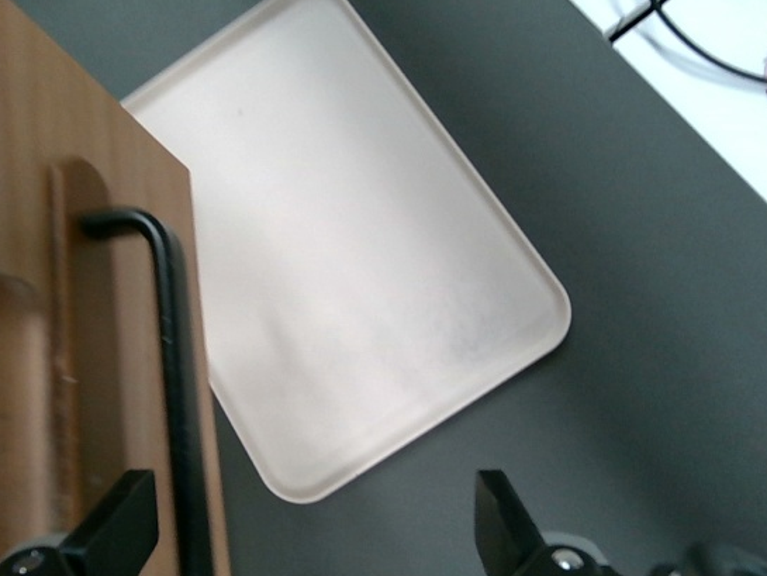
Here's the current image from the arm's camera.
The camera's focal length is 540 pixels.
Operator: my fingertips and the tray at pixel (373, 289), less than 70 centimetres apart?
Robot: Yep
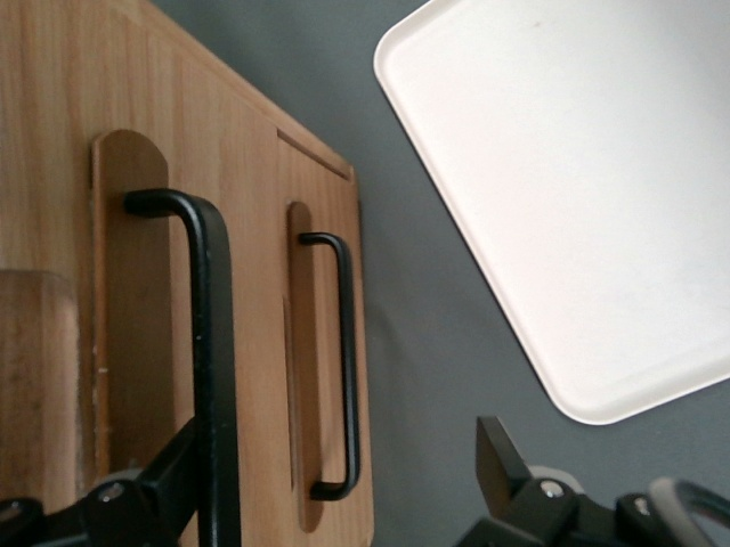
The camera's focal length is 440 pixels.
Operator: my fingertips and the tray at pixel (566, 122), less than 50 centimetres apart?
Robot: Yep
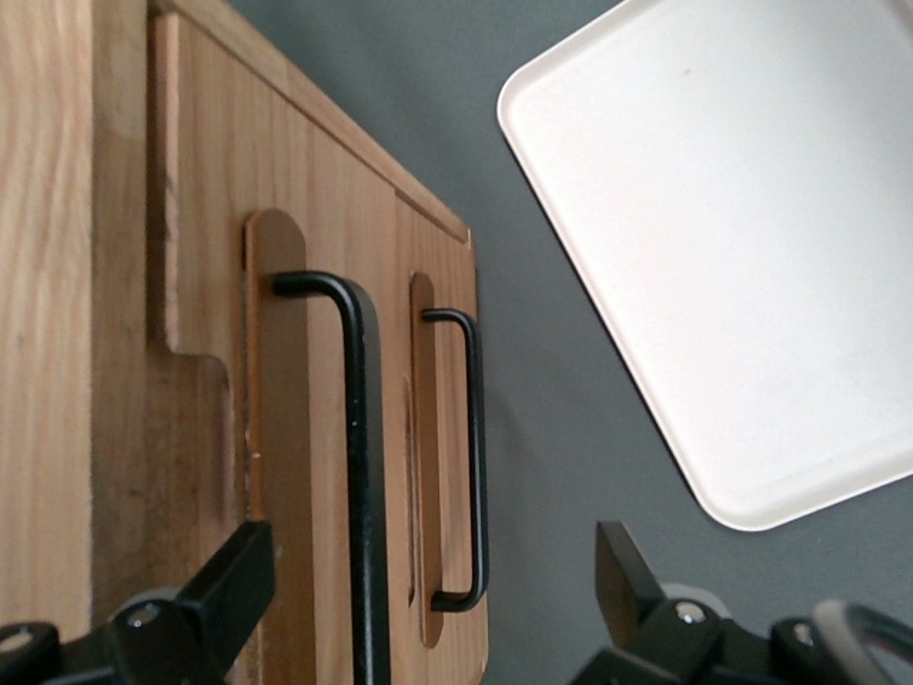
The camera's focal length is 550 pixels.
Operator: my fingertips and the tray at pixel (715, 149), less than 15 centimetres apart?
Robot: Nope
